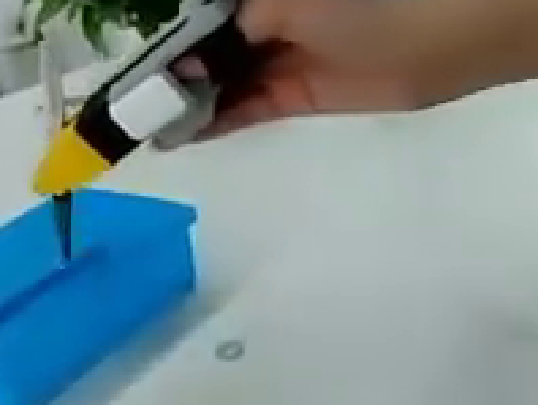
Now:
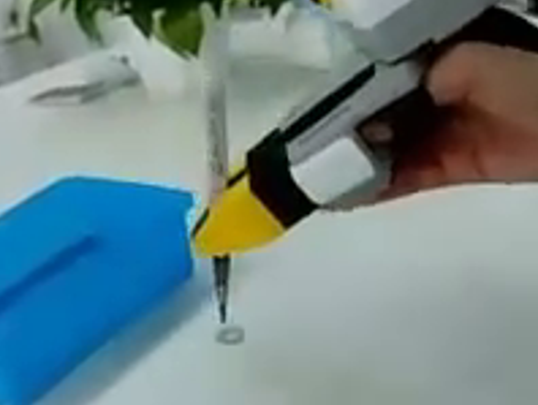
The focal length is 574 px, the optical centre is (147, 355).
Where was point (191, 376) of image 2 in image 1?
[193, 389]
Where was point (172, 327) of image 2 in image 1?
[175, 340]
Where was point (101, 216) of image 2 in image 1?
[106, 227]
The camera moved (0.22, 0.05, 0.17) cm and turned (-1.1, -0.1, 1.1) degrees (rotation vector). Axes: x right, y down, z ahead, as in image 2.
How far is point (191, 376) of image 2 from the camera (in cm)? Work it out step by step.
Match in image 1: (193, 389)
Lens distortion: small
Without the rotation = (193, 389) rotated by (1.1, 0.1, -1.1) degrees = (195, 377)
Disparity in x = 195 - 191 = 4 px, too small to triangulate
Estimated depth ≈ 29.6 cm
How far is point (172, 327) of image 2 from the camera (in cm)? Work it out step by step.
Match in image 1: (175, 340)
Lens distortion: small
Without the rotation = (175, 340) rotated by (1.1, 0.1, -1.1) degrees = (176, 328)
Disparity in x = 176 - 172 = 4 px, too small to triangulate
Estimated depth ≈ 33.1 cm
